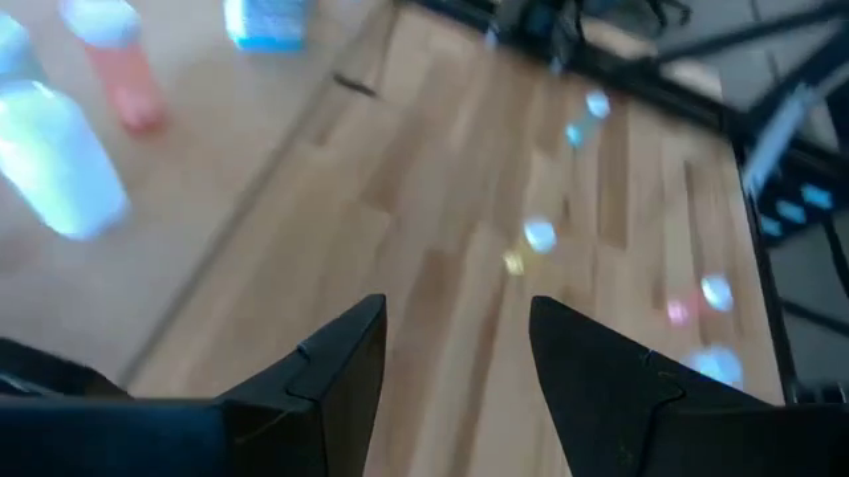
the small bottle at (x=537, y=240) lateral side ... Right
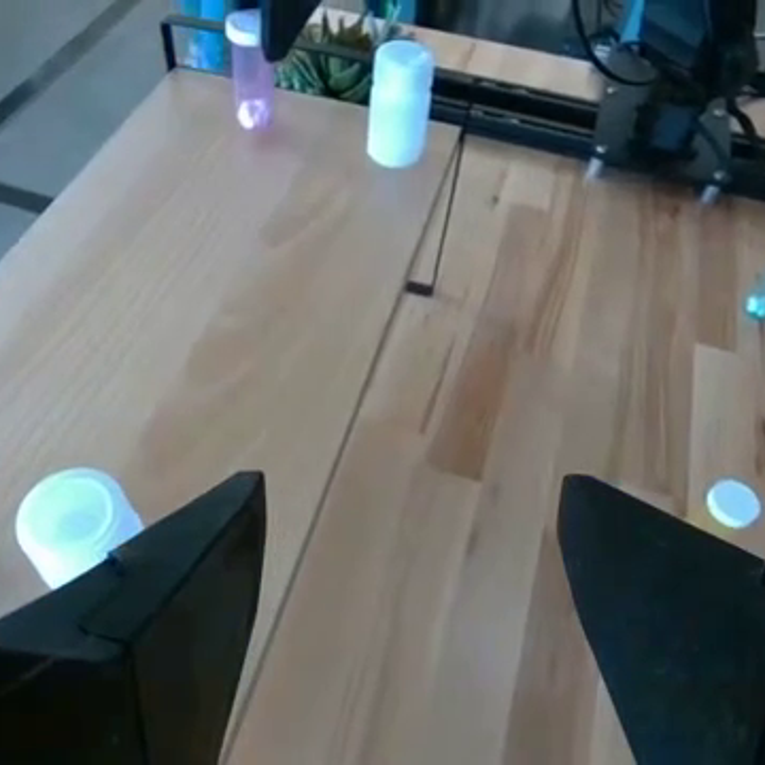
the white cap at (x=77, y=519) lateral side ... Left
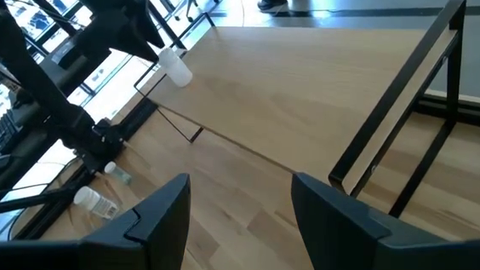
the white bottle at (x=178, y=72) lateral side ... Left
